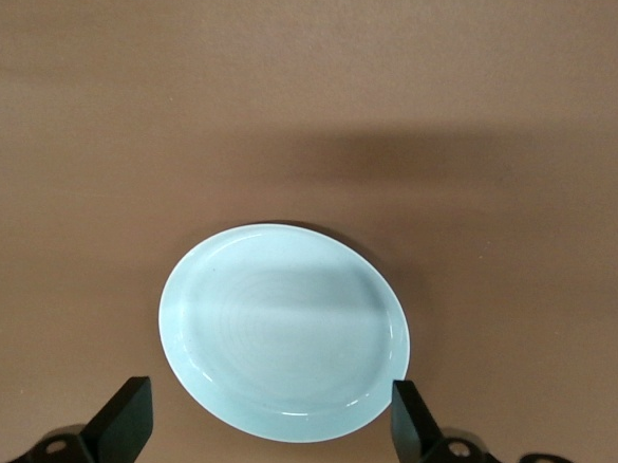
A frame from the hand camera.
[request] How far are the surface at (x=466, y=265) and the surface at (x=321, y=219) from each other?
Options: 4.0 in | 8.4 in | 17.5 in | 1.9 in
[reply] 4.0 in
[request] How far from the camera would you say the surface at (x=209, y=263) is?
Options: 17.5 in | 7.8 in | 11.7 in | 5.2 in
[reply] 11.7 in
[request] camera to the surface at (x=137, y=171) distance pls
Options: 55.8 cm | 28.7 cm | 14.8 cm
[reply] 28.7 cm
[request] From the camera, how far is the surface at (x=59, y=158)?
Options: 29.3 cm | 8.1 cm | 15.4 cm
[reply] 29.3 cm
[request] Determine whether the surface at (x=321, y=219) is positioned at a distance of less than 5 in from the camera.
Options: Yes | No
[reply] No
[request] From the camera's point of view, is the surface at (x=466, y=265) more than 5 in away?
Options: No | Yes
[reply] Yes
